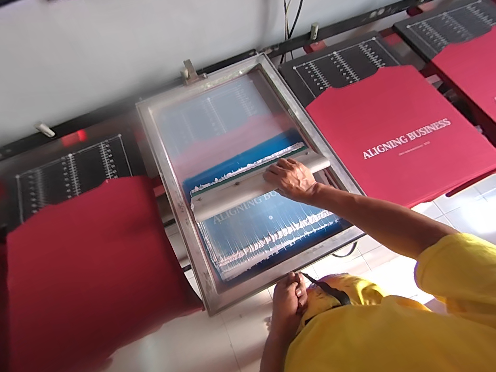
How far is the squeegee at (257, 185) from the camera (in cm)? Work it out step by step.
Opposite edges: (191, 210), (320, 154)
Actual size: about 36.5 cm
Apparent size = sqrt((320 - 191)^2 + (210 - 154)^2) = 141 px
Focal length: about 220 px
Distance = focal length * actual size / apparent size = 220 * 36.5 / 141 = 57.0 cm
